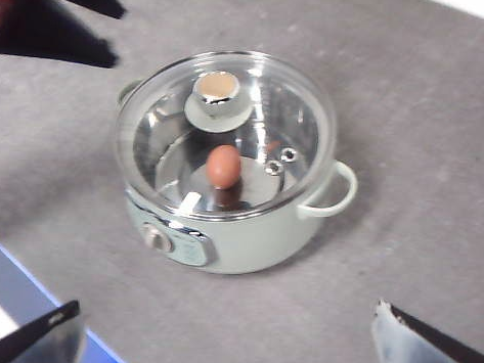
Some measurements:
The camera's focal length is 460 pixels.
Q: Do you know how wide the egg near column 223, row 163 is?
A: about 0.041 m
Q: depth from camera for the egg near column 223, row 163
A: about 0.527 m
Q: Say how far the knob near column 157, row 240 is from the egg near column 223, row 163.
A: about 0.121 m
